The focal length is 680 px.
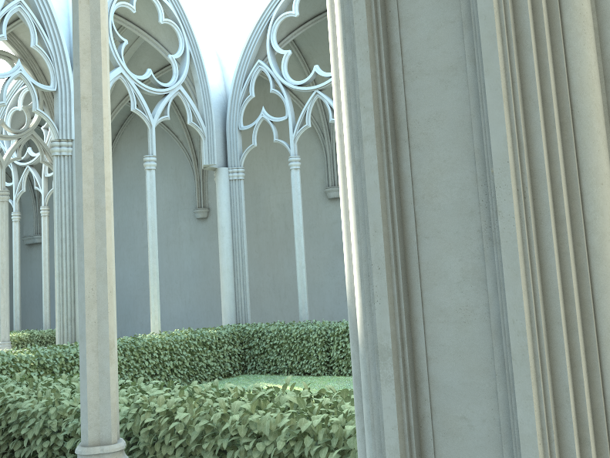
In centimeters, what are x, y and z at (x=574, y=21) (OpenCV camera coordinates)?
(79, -61, 201)

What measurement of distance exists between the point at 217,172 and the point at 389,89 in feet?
38.8

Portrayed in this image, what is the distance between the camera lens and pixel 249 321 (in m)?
13.6

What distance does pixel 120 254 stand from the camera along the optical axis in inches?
868

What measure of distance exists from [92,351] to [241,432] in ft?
2.67

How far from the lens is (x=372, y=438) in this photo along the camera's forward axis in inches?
86.9

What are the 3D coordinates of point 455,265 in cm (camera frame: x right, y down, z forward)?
(45, 11, 207)

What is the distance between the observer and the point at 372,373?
2.21m

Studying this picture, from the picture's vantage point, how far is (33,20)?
34.2ft

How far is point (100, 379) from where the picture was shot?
330cm

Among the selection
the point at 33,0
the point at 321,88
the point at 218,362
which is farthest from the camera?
the point at 321,88

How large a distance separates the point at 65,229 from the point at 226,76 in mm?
5795

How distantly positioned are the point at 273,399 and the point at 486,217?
2.25 meters

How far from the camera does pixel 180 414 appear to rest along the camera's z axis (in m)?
3.44

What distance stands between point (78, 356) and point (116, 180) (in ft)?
44.8

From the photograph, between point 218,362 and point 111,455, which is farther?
point 218,362

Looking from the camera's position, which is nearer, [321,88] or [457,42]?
[457,42]

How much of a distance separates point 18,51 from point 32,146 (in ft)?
28.8

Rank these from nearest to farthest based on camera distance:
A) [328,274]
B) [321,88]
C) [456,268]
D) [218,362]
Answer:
[456,268], [218,362], [321,88], [328,274]

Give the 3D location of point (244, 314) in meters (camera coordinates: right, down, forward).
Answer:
(-1.20, 1.71, 13.65)

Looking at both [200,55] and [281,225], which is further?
[281,225]

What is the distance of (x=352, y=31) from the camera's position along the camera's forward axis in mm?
2258

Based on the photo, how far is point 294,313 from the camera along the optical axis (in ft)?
59.3
